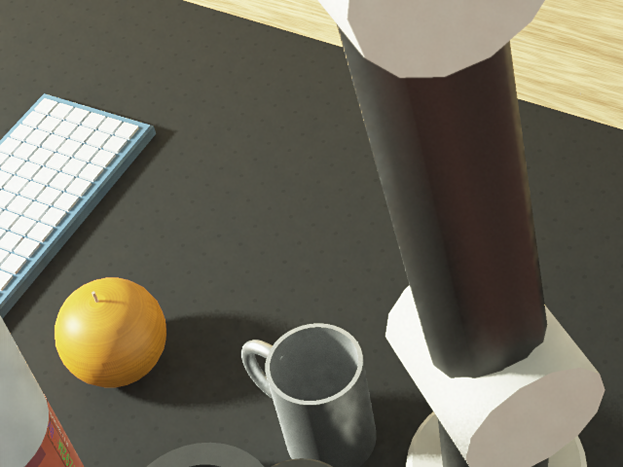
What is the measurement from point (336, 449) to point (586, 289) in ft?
0.805

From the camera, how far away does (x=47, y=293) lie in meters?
0.980

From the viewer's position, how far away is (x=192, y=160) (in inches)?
41.84

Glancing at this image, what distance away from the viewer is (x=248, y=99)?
43.56 inches

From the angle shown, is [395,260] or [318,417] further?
[395,260]

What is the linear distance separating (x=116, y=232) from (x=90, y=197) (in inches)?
1.62

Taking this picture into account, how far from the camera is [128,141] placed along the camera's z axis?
1.070m

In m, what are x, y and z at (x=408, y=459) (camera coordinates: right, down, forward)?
(0.066, 0.153, 0.794)

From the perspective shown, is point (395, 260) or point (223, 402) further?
point (395, 260)

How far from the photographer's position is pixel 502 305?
0.595 meters

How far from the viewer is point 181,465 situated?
824 millimetres

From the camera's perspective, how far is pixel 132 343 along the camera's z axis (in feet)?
2.817

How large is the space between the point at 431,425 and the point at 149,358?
21.8 centimetres

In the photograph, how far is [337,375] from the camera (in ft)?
2.759

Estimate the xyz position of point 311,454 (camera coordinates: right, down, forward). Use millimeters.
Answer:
(0, 153, 809)

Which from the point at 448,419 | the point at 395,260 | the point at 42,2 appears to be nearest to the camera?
the point at 448,419

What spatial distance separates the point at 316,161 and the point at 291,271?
12.6 centimetres
